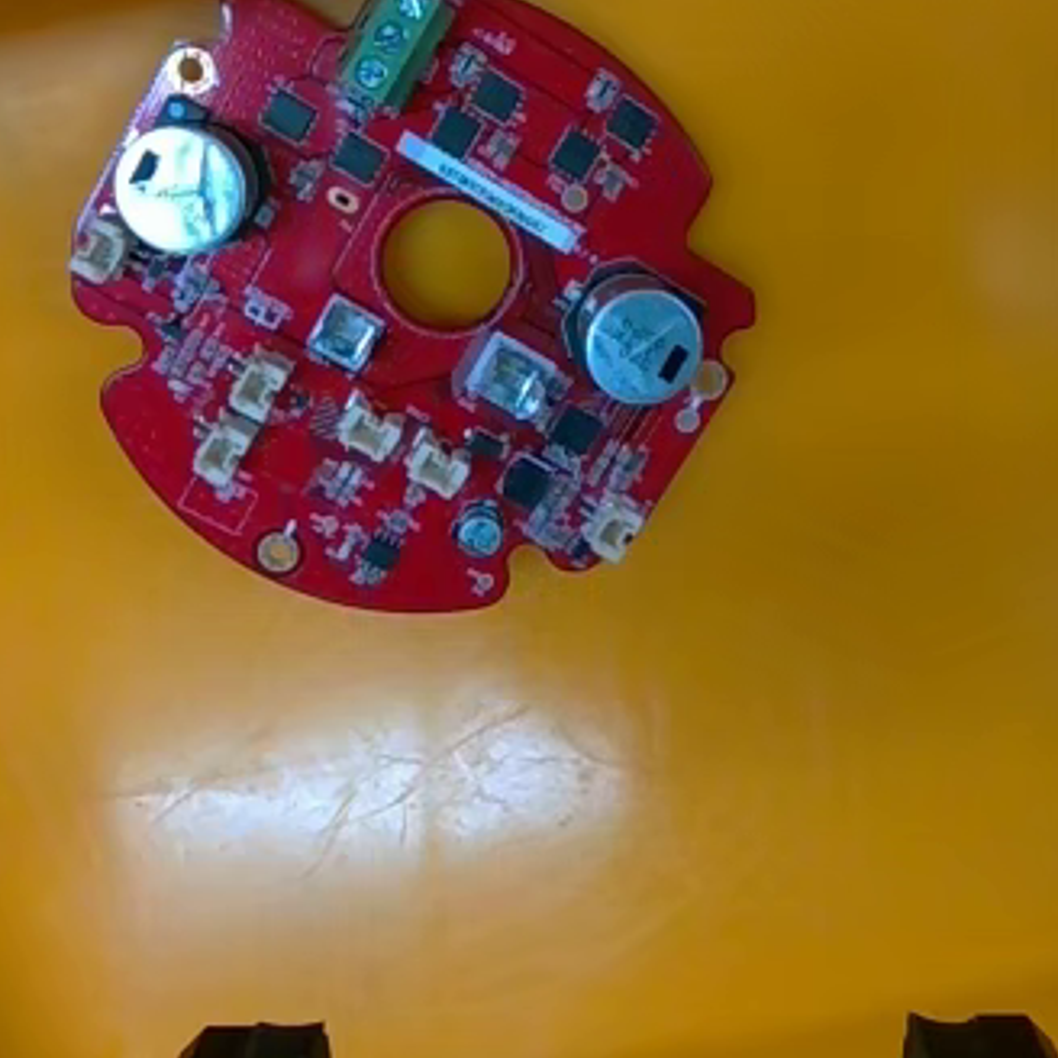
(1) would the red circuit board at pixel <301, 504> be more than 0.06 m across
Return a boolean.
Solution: true
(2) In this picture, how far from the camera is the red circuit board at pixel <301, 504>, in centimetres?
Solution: 18.6
